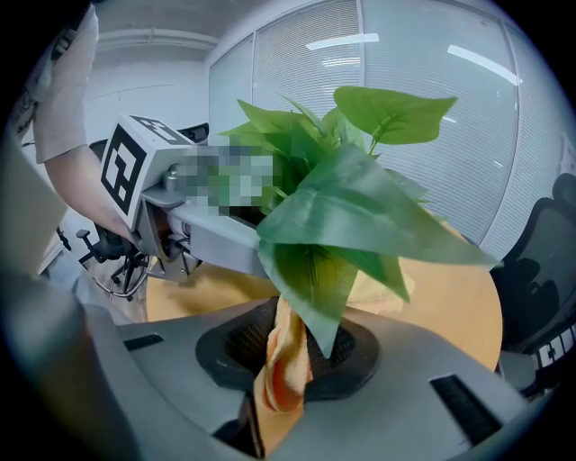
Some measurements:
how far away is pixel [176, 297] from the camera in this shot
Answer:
155 millimetres
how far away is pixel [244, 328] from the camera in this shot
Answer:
64 millimetres
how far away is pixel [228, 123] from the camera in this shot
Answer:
1421 millimetres
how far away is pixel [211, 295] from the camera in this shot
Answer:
163 millimetres
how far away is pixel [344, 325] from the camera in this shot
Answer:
61 millimetres
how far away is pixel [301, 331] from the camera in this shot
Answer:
90 millimetres
